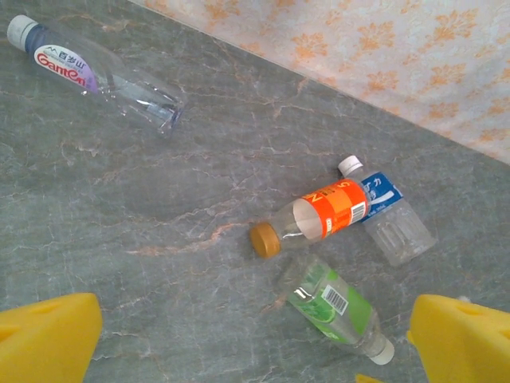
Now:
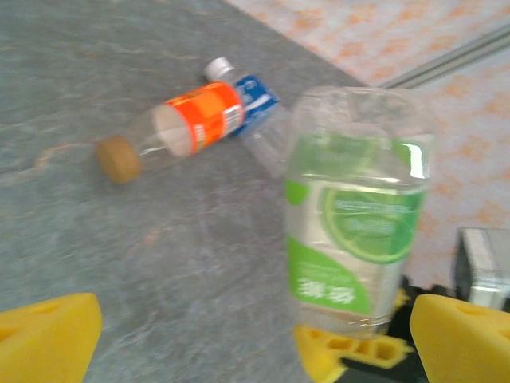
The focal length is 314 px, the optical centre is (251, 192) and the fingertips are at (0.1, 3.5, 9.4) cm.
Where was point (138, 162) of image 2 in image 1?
[279, 243]
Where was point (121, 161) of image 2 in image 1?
[267, 242]
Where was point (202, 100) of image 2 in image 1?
[333, 198]
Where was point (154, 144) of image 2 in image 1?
[293, 231]
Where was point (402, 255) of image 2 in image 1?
out of view
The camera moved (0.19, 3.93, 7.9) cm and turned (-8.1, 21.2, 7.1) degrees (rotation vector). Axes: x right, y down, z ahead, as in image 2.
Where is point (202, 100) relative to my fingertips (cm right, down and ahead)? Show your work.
Match in image 1: (333, 198)
Lens distortion: small
Without the rotation = (333, 198) rotated by (8.1, -21.2, -7.1) degrees = (212, 151)
Parallax in y = 151 - 100 = 51 px
Pixels from centre = 151 - 192 = -41 px
Depth = (focal length × move down - pixels from centre × move ahead) / parallax = (314 × 3.93 - (-41) × 7.9) / 51 = (1234.02 - (-323.9)) / 51 = 1557.92 / 51 = 30.5 cm
Right of the camera = (x - centre x) × depth / focal length = (202 - 251) × 30.5 / 314 = -4.8 cm
Down from the camera = (y - centre y) × depth / focal length = (100 - 192) × 30.5 / 314 = -8.9 cm
From the fingertips = (right, down, depth) - fingertips = (-4.8, -8.9, 30.5) - (0.1, 3.5, 9.4) = (-4.9, -12.4, 21.1) cm
Between the fingers? no
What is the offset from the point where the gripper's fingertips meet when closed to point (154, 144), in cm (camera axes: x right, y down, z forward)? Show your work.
Match in image 1: (293, 231)
Lens distortion: small
Without the rotation = (293, 231) rotated by (8.1, -21.2, -7.1) degrees = (177, 188)
Parallax in y = 188 - 144 = 44 px
Pixels from centre = 188 - 192 = -4 px
Depth = (focal length × move down - pixels from centre × move ahead) / parallax = (314 × 3.93 - (-4) × 7.9) / 44 = (1234.02 - (-31.6)) / 44 = 1265.62 / 44 = 28.8 cm
Right of the camera = (x - centre x) × depth / focal length = (154 - 251) × 28.8 / 314 = -8.9 cm
Down from the camera = (y - centre y) × depth / focal length = (144 - 192) × 28.8 / 314 = -4.4 cm
From the fingertips = (right, down, depth) - fingertips = (-8.9, -4.4, 28.8) - (0.1, 3.5, 9.4) = (-9.0, -7.9, 19.4) cm
Between the fingers? no
